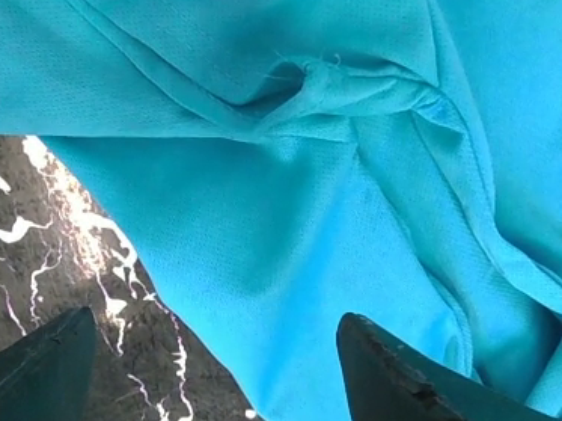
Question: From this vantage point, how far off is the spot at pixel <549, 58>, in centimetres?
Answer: approx. 22.4 centimetres

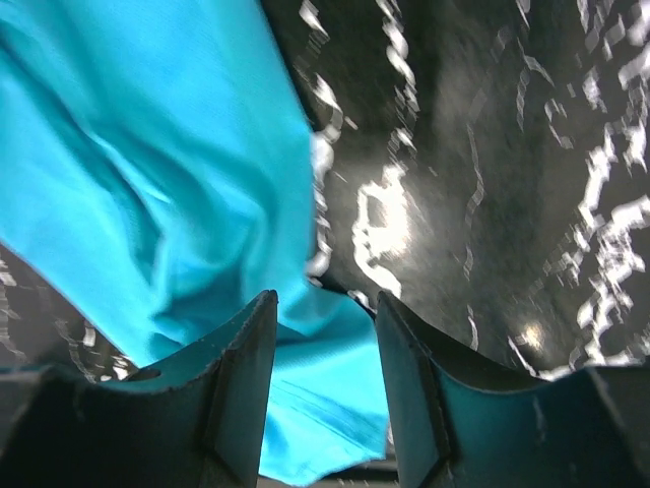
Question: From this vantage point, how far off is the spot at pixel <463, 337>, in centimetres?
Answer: approx. 26.3 centimetres

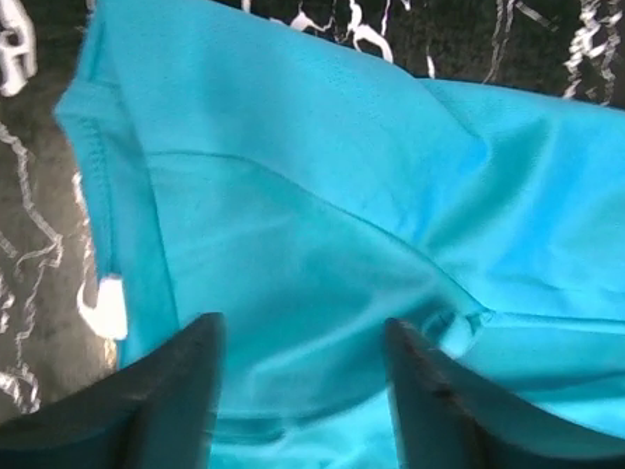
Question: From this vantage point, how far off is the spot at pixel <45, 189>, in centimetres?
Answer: approx. 22.6 centimetres

